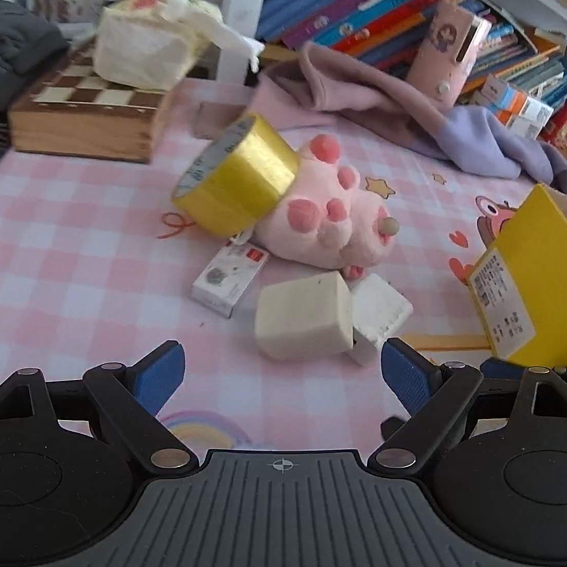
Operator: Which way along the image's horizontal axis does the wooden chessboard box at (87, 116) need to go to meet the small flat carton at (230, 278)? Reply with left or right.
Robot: right
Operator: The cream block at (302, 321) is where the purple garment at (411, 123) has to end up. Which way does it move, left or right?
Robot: left
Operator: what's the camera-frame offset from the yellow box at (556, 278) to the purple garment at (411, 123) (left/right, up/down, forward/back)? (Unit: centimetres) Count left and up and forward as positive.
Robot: (2.9, 18.8, 24.1)
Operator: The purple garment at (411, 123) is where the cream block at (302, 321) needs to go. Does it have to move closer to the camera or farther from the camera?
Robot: farther
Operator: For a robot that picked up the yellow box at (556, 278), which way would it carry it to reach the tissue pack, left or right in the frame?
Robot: left
